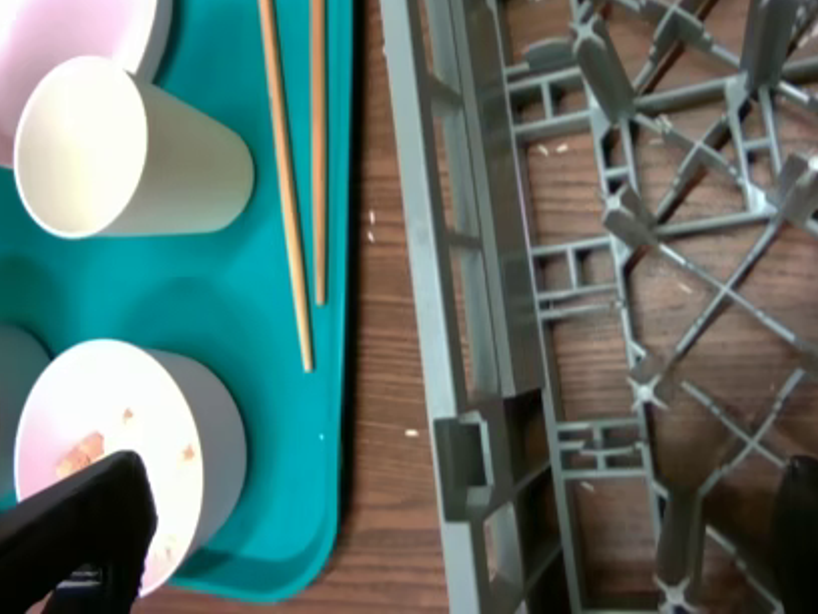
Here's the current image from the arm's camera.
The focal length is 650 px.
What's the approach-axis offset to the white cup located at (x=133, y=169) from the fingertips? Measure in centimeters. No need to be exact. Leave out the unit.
18
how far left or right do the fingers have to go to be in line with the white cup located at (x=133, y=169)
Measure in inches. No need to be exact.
left 5
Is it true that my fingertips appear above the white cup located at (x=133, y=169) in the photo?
no
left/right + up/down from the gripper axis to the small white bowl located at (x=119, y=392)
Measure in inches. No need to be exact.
left 7, down 5
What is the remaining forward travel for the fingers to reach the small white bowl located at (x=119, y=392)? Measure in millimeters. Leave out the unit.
207
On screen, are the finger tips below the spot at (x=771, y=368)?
yes
